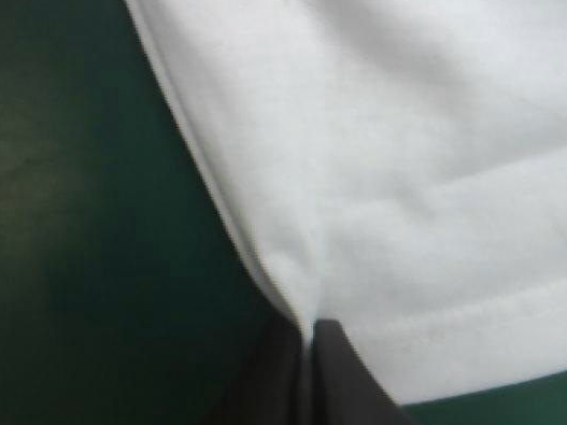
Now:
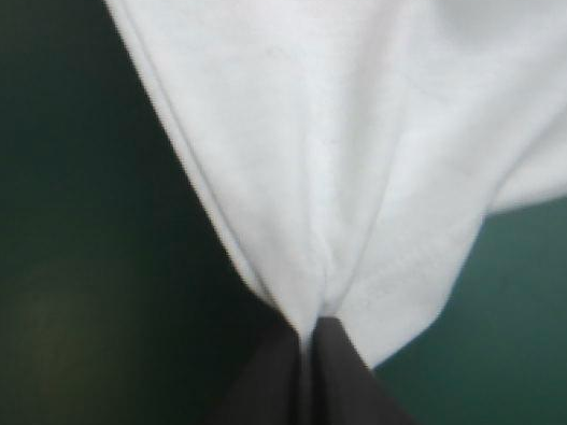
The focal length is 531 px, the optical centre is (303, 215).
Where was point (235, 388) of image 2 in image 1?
on the gripper
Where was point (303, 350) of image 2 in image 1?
on the gripper
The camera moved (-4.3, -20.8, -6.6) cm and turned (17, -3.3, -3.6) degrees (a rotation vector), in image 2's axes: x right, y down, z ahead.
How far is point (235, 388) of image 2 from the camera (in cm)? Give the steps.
Same point in image 1: it moves with the camera, so can't triangulate
Estimated depth ≈ 8.6 cm
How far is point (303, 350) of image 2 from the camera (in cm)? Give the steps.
Same point in image 1: it moves with the camera, so can't triangulate
Estimated depth ≈ 11.2 cm
